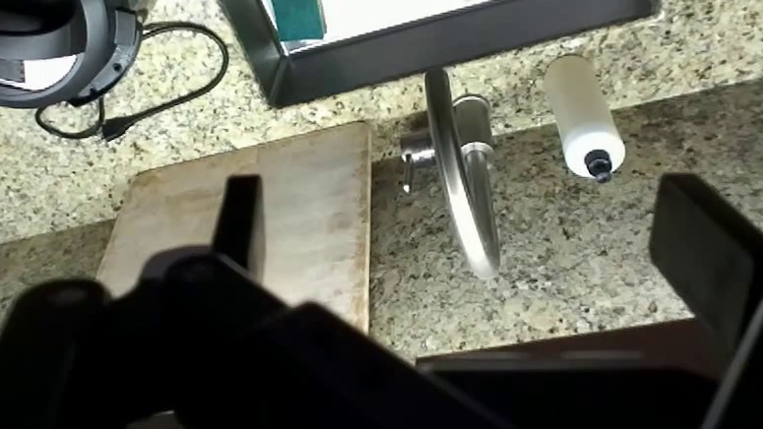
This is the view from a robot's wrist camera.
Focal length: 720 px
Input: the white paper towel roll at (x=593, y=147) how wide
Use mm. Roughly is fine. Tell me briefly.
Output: 62 mm wide.
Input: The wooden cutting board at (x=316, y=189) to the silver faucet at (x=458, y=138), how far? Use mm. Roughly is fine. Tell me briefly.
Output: ~331 mm
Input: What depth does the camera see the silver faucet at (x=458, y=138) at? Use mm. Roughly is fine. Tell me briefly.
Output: About 646 mm from the camera.
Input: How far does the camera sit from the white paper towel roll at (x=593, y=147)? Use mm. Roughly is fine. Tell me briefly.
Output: About 785 mm.
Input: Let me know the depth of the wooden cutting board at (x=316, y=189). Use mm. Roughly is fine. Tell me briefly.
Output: 942 mm.
